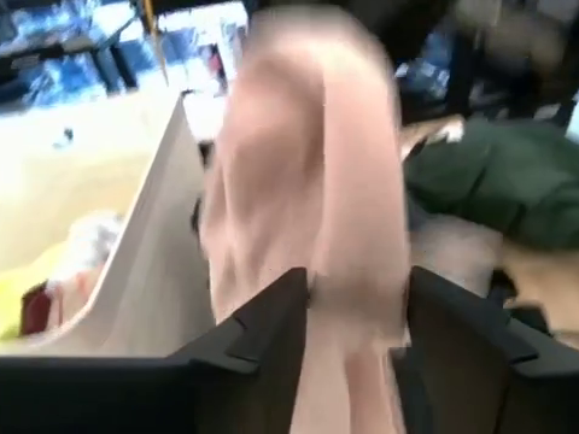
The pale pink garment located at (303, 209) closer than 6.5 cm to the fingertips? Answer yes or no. Yes
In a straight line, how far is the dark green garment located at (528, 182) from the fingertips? About 15.2 in
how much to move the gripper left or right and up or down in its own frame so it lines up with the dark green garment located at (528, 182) Right 8.7 in; down 1.9 in
